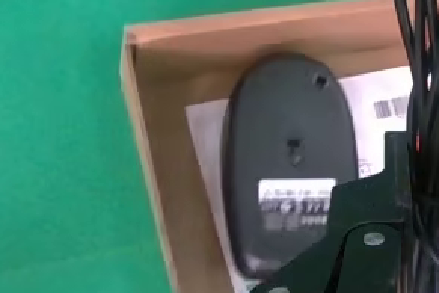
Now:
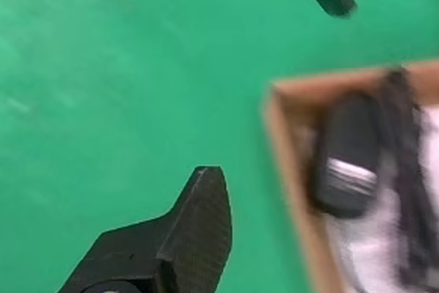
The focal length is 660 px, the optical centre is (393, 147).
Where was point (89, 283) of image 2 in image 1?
on the gripper
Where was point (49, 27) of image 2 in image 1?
out of view
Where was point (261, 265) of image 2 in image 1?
out of view
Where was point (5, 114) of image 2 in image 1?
out of view
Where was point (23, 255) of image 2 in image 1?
out of view
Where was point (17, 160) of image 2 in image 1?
out of view
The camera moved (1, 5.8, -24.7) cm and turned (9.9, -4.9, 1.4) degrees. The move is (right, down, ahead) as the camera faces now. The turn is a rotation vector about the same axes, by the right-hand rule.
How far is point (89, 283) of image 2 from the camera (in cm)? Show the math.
Same point in image 1: it moves with the camera, so can't triangulate
Estimated depth: about 10.4 cm
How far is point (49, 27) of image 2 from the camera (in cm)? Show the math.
Same point in image 1: out of view, so can't triangulate
Estimated depth: about 51.7 cm
